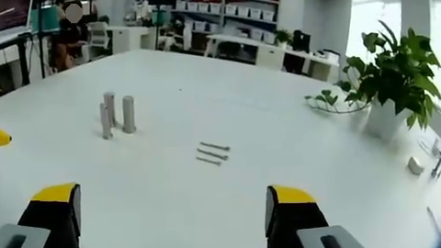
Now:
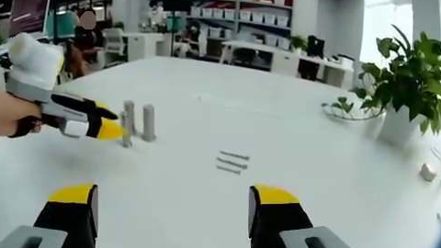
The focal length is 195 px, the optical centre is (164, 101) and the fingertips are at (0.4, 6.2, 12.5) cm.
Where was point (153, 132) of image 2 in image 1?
[134, 124]
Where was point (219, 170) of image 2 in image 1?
[199, 161]
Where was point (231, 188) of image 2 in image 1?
[213, 180]
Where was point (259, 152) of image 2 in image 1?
[242, 143]
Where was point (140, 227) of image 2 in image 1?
[121, 219]
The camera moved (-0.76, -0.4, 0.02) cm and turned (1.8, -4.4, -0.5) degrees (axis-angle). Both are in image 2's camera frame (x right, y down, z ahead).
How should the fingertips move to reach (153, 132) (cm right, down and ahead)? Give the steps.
Same point in image 1: (134, 124)
Lens distortion: small
Without the rotation = (134, 124) rotated by (-1.8, 4.4, 0.5) degrees = (149, 130)
Parallax in x = 149 - 153 = -4 px, too small to triangulate
Depth by eye ≈ 35.1 cm
Right of the camera = (x - centre x) * depth / focal length = (153 - 164) * 35.1 / 195 = -2.0 cm
Down from the camera = (y - centre y) * depth / focal length = (132 - 101) * 35.1 / 195 = 5.6 cm
From the fingertips = (right, down, depth) - fingertips = (-2.0, 5.6, 35.1) - (0.4, 6.2, 12.5) = (-2.4, -0.6, 22.6) cm
Is that point where the fingertips would close? no
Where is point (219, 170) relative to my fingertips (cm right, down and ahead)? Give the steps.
Same point in image 1: (199, 161)
Lens distortion: small
Without the rotation = (199, 161) rotated by (-1.8, 4.4, 0.5) degrees = (215, 169)
Parallax in x = 215 - 219 = -4 px, too small to triangulate
Depth by eye ≈ 27.6 cm
Right of the camera ≈ 8.5 cm
Down from the camera ≈ 10.6 cm
From the fingertips = (right, down, depth) - fingertips = (8.5, 10.6, 27.6) - (0.4, 6.2, 12.5) = (8.1, 4.4, 15.1) cm
Is that point where the fingertips would close? no
